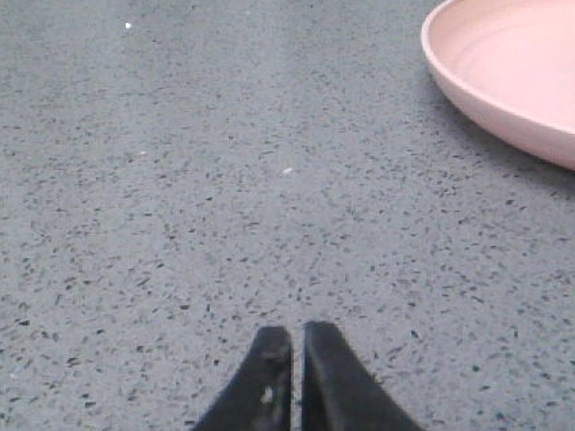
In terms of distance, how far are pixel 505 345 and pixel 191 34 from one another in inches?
11.09

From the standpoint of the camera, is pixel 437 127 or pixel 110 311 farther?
pixel 437 127

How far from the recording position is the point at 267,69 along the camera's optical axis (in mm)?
344

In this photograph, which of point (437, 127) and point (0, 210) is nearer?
point (0, 210)

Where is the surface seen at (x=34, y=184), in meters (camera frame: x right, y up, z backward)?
(-0.097, 0.012, -0.259)

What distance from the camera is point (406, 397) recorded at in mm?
165

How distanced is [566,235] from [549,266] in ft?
0.059

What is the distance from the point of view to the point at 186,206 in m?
0.241

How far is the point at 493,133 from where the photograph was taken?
0.247m

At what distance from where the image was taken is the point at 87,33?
405mm

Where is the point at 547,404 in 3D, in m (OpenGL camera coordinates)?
(0.062, -0.046, -0.161)

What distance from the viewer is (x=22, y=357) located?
0.183 meters

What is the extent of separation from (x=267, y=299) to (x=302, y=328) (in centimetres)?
1.6

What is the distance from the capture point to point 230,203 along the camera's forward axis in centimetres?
24.1

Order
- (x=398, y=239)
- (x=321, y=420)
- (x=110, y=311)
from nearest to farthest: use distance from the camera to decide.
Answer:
(x=321, y=420)
(x=110, y=311)
(x=398, y=239)

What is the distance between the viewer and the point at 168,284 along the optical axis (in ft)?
0.673

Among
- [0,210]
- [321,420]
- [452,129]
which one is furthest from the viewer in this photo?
[452,129]

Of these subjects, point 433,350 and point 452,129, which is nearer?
point 433,350

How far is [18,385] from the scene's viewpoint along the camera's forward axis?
175mm

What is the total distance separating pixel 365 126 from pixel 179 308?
12.8 centimetres

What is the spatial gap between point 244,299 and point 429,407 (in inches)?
2.48

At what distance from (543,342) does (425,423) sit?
43mm

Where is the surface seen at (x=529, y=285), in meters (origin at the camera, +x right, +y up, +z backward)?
(0.071, -0.021, -0.196)
